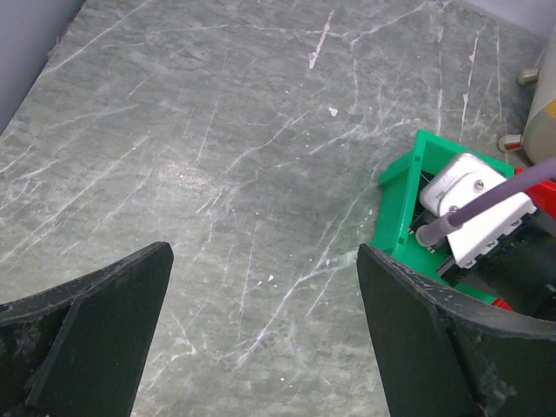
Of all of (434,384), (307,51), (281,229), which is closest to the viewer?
(434,384)

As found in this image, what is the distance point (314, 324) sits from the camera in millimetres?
364

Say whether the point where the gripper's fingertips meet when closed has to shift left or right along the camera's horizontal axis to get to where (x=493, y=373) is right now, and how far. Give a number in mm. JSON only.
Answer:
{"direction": "right", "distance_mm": 36}

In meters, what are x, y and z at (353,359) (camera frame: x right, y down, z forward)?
(0.081, 0.159, 0.363)

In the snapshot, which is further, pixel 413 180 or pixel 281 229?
pixel 281 229

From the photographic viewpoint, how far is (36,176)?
0.34 metres

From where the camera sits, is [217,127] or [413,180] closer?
[413,180]

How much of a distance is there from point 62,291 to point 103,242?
0.28m

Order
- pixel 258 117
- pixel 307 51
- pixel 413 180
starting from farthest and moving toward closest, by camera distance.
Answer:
pixel 307 51 > pixel 258 117 > pixel 413 180

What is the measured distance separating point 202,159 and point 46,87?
18.6cm

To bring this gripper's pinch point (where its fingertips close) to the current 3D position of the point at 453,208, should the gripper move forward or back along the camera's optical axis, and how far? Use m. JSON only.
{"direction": "forward", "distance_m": 0.049}

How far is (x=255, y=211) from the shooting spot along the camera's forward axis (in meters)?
0.38

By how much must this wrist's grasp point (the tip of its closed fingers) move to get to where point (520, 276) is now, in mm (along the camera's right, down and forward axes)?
(161, 25, 74)

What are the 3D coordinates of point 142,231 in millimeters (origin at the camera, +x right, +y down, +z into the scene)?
(-140, 22, 352)

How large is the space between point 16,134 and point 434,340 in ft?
1.39

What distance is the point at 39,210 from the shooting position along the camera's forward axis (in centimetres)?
33.7

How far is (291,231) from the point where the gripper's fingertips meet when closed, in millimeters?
235

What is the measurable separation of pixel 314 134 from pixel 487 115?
26.6 cm

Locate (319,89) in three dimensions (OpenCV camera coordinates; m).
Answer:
(0.054, -0.156, 0.436)

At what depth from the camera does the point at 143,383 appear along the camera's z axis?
1.048 feet

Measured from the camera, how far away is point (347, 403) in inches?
13.83

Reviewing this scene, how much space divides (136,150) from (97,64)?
11.5 centimetres

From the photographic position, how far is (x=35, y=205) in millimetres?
337

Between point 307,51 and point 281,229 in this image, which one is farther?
point 307,51

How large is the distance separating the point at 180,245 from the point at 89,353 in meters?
0.28

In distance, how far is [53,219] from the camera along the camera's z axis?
0.34 m

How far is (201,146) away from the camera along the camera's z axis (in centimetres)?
38.6
